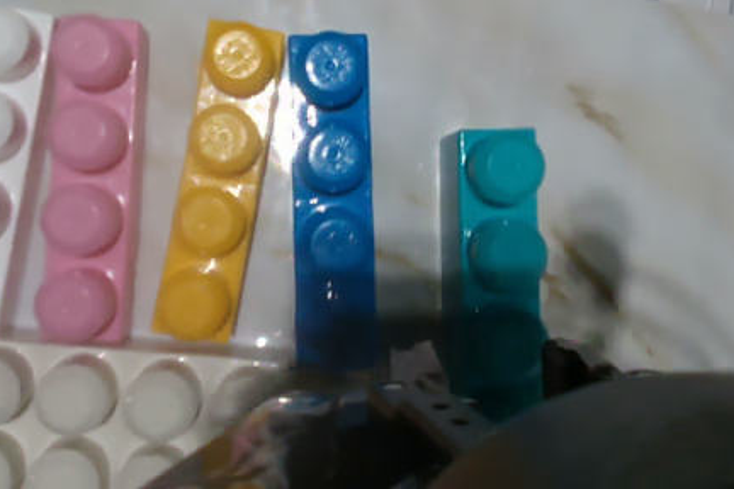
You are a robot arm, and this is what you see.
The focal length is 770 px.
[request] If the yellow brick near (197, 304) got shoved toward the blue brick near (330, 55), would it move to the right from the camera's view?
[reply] Yes.
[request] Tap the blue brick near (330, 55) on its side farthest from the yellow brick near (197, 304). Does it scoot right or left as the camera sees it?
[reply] Left.
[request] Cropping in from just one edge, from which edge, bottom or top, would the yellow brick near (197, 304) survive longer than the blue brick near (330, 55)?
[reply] Top.
